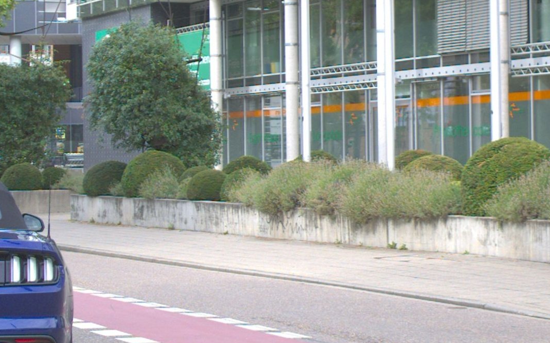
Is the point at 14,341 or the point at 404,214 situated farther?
the point at 404,214

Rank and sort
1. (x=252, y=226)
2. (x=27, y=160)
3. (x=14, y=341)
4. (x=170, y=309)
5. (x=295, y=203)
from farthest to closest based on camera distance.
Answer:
(x=27, y=160), (x=252, y=226), (x=295, y=203), (x=170, y=309), (x=14, y=341)

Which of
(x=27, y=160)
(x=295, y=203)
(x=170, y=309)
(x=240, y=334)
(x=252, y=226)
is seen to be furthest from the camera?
(x=27, y=160)

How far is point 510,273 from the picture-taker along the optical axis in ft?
72.8

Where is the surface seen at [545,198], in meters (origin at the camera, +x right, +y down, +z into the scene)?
(3.52, 0.34, 23.19)

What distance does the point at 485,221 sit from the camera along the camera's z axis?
80.4ft

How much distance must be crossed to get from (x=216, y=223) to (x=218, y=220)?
0.27 meters

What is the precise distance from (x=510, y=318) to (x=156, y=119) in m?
21.3

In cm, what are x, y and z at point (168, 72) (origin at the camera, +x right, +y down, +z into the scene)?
(-230, -213, 3811)

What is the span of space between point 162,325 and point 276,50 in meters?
38.5

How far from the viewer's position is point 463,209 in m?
25.1

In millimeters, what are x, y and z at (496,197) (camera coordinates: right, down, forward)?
(3024, 348, 24246)

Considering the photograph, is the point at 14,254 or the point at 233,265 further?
the point at 233,265

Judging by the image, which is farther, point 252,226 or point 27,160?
point 27,160

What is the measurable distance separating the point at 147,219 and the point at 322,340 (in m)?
22.5

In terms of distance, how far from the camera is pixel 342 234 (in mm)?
28708

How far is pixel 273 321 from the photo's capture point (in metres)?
17.2

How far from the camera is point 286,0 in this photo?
178 ft

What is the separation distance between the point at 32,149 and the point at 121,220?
10.1 metres

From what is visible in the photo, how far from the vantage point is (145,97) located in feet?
125

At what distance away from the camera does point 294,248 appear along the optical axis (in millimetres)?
28925

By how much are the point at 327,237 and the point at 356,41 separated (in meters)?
21.1

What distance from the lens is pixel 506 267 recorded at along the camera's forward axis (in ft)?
75.4
